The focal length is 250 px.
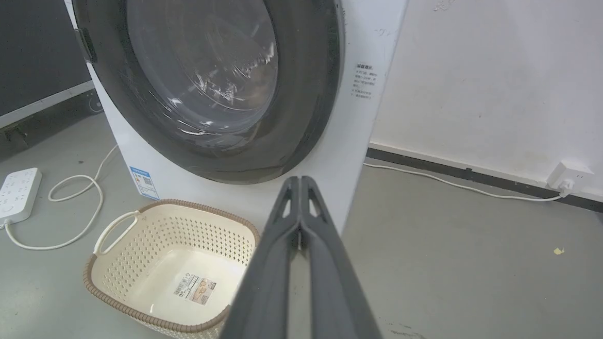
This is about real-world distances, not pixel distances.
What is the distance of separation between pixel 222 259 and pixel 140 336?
221 millimetres

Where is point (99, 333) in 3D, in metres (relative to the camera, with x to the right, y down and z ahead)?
(-0.415, 0.337, 0.482)

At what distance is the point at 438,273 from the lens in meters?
0.658

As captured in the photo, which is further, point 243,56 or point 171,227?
point 171,227

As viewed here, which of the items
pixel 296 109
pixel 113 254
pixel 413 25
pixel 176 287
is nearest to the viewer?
pixel 296 109

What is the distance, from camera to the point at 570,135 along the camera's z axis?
78.2 centimetres

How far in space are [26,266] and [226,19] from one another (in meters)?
0.771

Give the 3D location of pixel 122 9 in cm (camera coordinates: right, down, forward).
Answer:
(-31.2, -28.0, 41.5)

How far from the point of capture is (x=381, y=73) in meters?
0.344

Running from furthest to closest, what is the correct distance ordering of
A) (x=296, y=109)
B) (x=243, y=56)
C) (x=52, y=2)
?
(x=52, y=2)
(x=243, y=56)
(x=296, y=109)

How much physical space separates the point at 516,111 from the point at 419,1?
1.497ft

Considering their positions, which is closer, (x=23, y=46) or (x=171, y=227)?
(x=171, y=227)

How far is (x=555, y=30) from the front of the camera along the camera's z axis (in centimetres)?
65.2

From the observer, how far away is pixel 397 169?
0.989m

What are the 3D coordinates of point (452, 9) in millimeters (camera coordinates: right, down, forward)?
(422, -447, 696)

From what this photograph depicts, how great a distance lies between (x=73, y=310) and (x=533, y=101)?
1.338 metres

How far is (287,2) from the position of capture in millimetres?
303

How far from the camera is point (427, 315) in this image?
571 mm

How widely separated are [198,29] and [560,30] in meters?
0.911

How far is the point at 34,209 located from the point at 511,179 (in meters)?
1.580

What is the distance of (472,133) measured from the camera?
0.864 metres

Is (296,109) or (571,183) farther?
(571,183)

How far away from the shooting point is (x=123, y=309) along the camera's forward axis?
381mm
